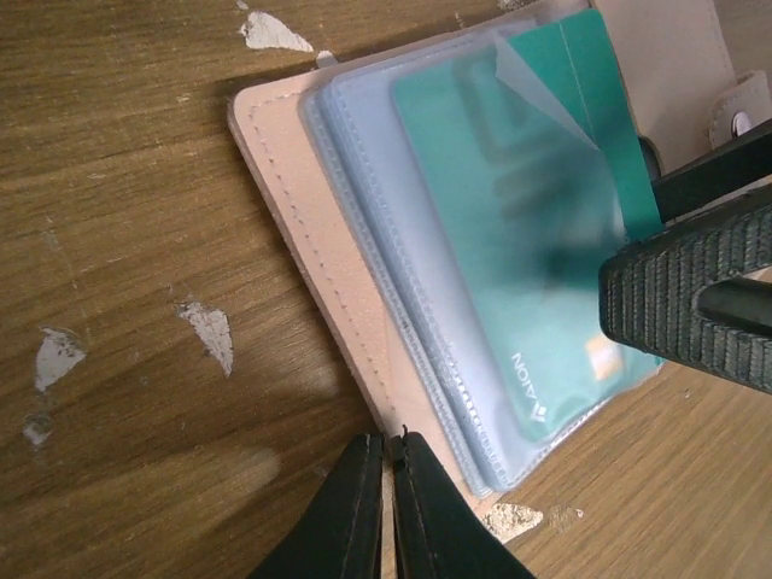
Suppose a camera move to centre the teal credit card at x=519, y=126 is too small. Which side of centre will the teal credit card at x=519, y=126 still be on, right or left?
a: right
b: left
a
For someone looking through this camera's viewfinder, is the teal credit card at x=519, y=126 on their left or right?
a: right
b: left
a
